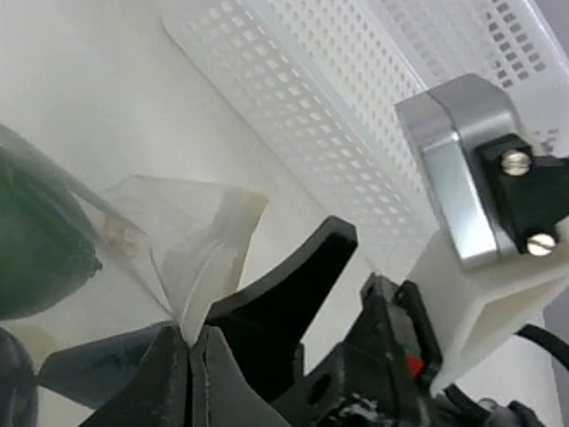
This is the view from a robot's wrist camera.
**Guess how far the surface at 158,365 is from the lens. Use inches. Just the number.**
4.5

**Depth of the surface at 14,56 from the viewer? Use inches. Just the number.**
14.6

**Is the surface at 368,370 farther from the camera than the surface at 2,132, or is it the other way around?**
surface at 2,132

**Give the depth of the surface at 491,254 relative to the camera. Use inches. Just the number.**
6.6

**Is the surface at 25,77 less than 9 in out from the lens? Yes or no?**
No

**Camera-to-surface at 330,151 range? Use inches. Just the number.**
16.9

**Estimate, in the real 3D scene, the distance from the surface at 25,77 to the surface at 491,254. Use inches. Just the number.**
11.6

